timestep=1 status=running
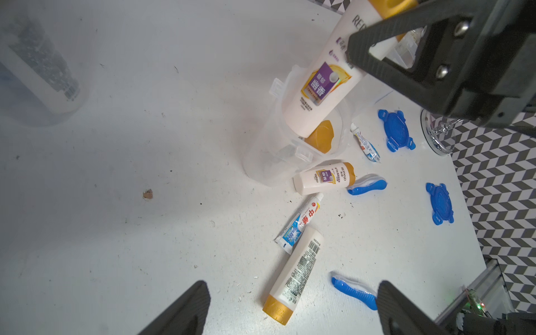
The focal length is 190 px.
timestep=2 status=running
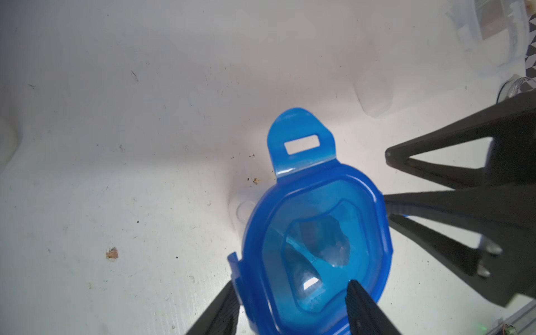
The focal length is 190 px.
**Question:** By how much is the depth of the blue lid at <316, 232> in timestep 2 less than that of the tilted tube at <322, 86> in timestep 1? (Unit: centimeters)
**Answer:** 5.3 cm.

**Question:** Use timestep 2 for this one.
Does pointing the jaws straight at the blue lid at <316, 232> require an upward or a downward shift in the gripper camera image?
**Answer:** Up.

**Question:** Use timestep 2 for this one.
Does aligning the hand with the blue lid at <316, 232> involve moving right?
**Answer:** Yes.

